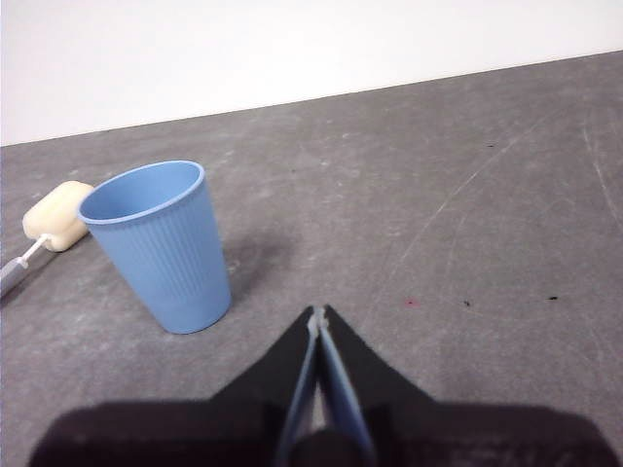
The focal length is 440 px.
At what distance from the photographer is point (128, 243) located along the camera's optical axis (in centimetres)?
26.2

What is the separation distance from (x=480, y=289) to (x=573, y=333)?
6.0cm

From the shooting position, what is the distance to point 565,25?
2.122ft

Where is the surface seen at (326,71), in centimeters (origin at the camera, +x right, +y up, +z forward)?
(1.2, 26.8, 73.3)

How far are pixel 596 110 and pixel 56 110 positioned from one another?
88.2cm

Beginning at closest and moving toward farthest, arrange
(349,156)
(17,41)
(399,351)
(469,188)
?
(399,351), (469,188), (349,156), (17,41)

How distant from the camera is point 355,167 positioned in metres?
0.494

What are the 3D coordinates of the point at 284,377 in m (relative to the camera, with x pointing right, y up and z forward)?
(-0.006, -0.027, 0.082)

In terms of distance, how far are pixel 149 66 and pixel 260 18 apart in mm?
218

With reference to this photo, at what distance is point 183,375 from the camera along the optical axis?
284 millimetres

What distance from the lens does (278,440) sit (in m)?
0.058

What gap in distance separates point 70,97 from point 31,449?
736 millimetres

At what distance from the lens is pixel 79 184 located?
48.1cm

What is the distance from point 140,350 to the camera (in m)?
0.311

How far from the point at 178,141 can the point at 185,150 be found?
48mm

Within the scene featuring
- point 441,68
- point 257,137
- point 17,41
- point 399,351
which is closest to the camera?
point 399,351

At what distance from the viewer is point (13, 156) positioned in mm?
810

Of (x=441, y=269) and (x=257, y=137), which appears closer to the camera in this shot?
(x=441, y=269)

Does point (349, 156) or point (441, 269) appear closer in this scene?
point (441, 269)

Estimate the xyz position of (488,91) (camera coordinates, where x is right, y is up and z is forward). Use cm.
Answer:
(23.3, 19.4, 60.8)

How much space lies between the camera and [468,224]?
1.180 ft

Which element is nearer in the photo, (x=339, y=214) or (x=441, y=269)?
(x=441, y=269)

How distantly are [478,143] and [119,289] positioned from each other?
38.9 centimetres
